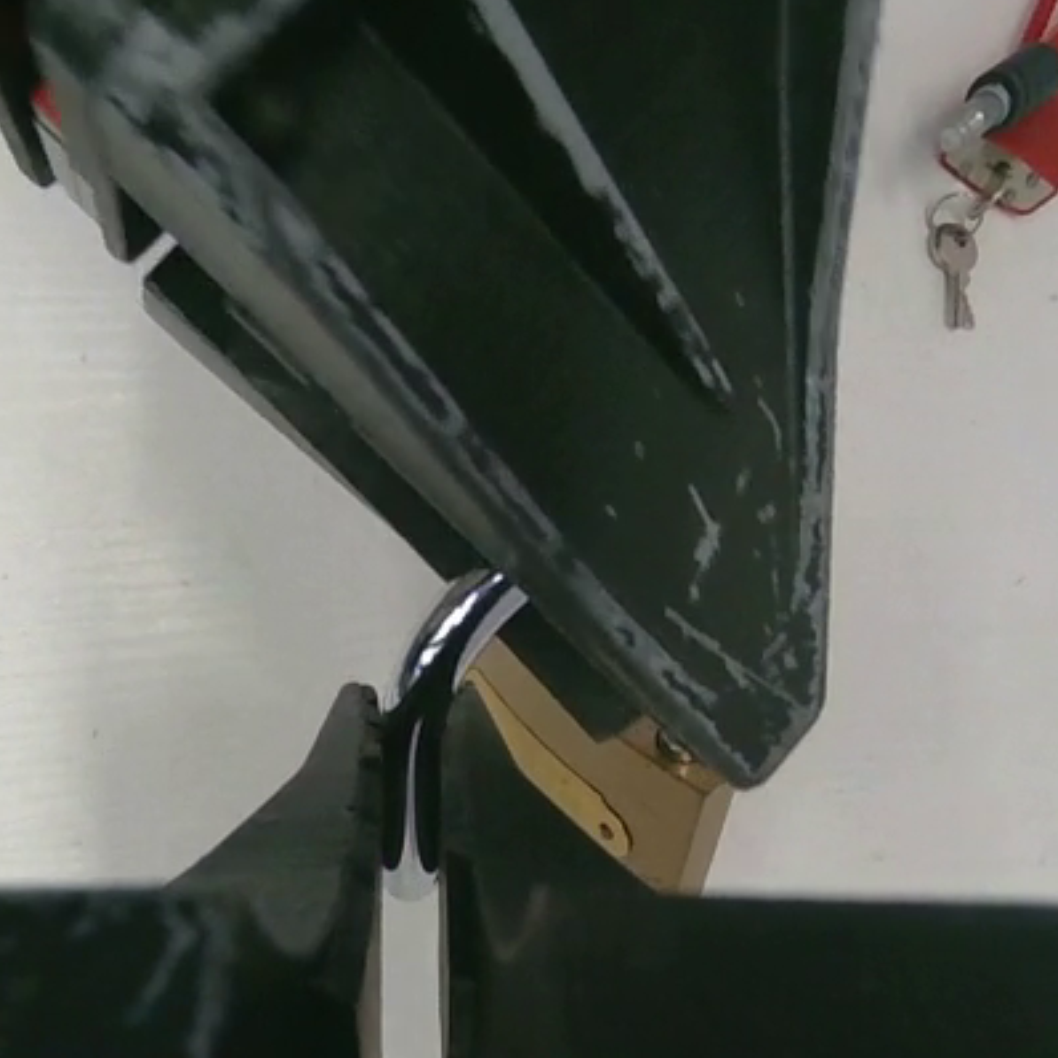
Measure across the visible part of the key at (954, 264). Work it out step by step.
Real span ≈ 3.2 cm
Edge pixels: (954, 224), (954, 328)
Apparent span = 328 - 224 = 104 px
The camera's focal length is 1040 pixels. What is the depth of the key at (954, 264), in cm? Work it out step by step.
Depth = focal length · real span / apparent span = 1040 · 3.2 / 104 = 32.0 cm
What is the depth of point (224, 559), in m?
0.260
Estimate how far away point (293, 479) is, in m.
0.266
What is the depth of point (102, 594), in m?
0.253
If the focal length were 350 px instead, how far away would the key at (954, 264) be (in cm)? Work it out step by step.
Depth = focal length · real span / apparent span = 350 · 3.2 / 104 = 10.8 cm
